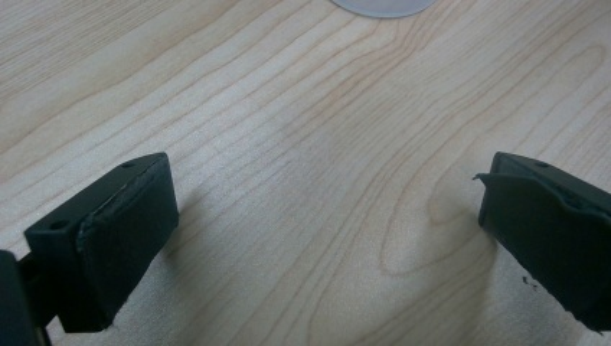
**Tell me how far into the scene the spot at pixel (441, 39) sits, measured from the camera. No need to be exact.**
13 centimeters

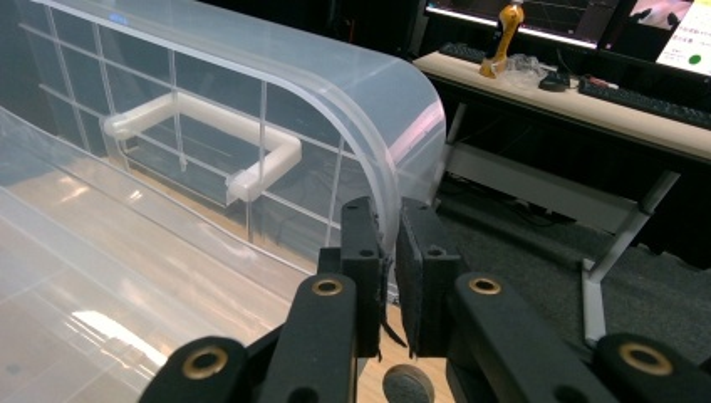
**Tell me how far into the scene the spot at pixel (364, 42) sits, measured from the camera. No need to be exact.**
183 centimeters

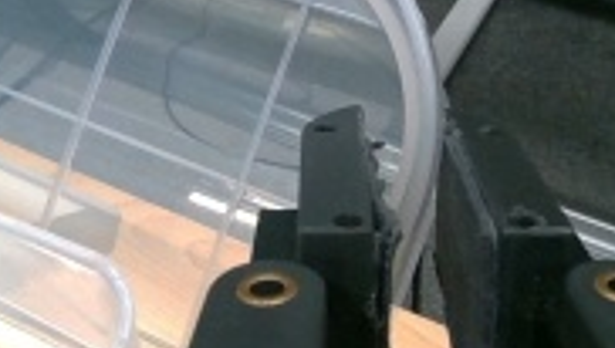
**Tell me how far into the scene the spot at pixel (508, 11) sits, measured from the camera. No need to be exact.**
153 centimeters

